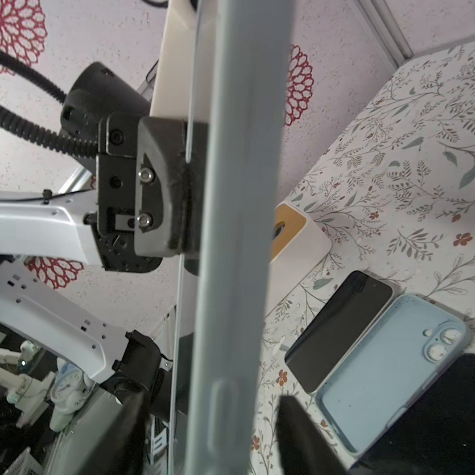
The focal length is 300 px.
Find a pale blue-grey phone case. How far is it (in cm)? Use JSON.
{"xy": [383, 374], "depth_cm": 29.3}
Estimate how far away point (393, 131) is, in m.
0.529
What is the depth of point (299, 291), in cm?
46.4
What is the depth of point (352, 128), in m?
0.653
